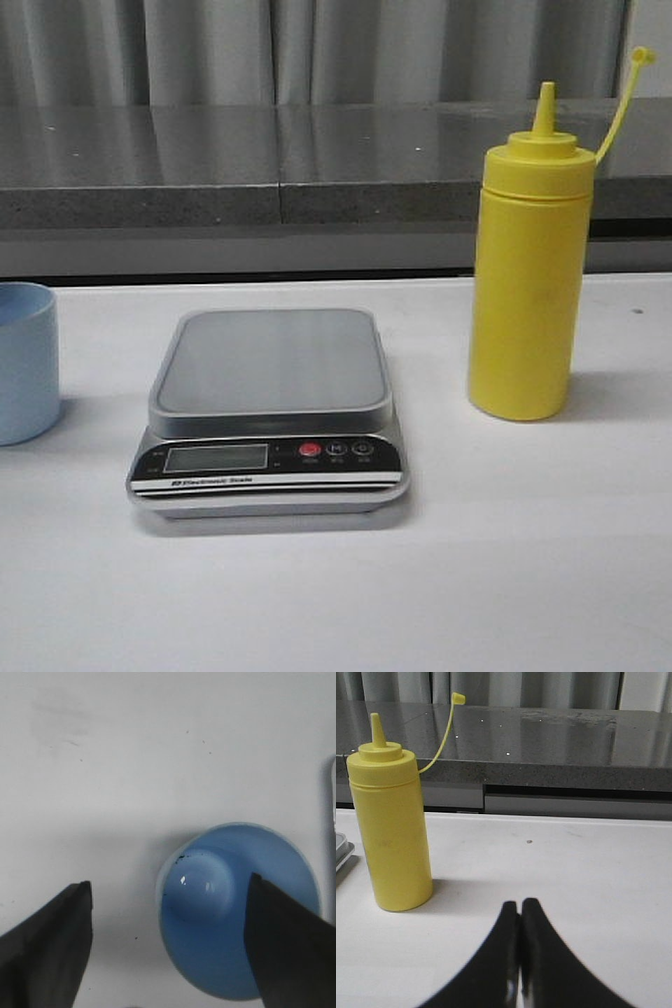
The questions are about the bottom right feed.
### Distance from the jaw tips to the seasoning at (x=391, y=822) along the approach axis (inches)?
8.1 inches

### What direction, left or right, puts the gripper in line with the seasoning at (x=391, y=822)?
left

